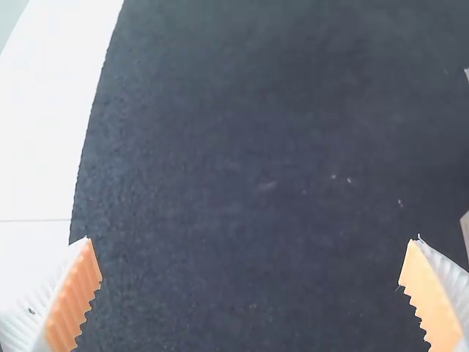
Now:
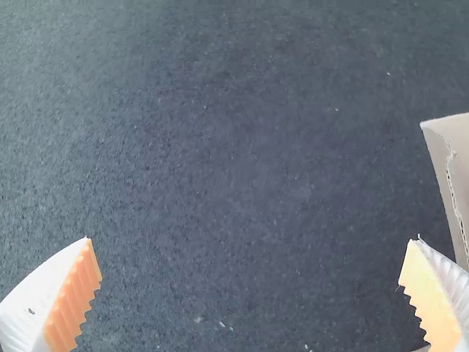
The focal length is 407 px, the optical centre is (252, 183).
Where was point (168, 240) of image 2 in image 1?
[318, 131]
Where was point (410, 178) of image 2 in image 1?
[457, 125]
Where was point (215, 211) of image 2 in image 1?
[348, 120]
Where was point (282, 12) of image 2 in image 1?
[384, 26]
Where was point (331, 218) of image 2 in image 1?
[413, 135]
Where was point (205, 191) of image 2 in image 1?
[341, 108]
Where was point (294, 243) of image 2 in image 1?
[393, 144]
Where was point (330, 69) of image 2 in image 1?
[412, 62]
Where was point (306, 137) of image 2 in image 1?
[399, 92]
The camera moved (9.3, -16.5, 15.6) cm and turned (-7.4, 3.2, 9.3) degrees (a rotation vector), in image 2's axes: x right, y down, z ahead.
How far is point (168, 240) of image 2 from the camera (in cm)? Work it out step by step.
Match in image 1: (318, 131)
Lens distortion: small
Without the rotation = (318, 131) rotated by (7.4, -3.2, -9.3) degrees = (283, 69)
Disparity in y = 69 - 240 = -171 px
Pixels from centre = 69 - 183 = -114 px
Depth = (focal length × move down - pixels from centre × move ahead) / disparity = (407 × (-16.5) - (-114) × 15.6) / (-171) = (-6715.5 - (-1778.4)) / (-171) = -4937.1 / (-171) = 28.9 cm
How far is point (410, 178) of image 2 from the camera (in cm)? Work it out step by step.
Match in image 1: (457, 125)
Lens distortion: too large to triangulate
Estimated depth ≈ 28.5 cm
